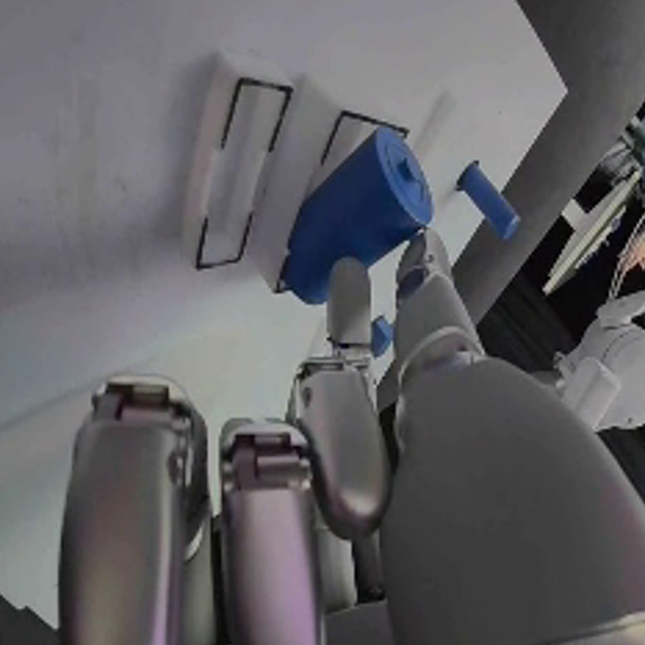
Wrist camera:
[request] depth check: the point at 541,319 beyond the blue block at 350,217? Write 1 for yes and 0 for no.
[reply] 1
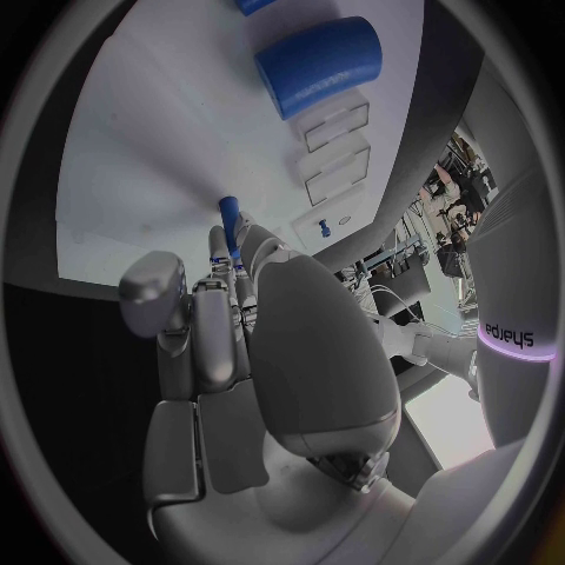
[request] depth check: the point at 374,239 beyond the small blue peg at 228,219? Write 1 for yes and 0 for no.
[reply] 1
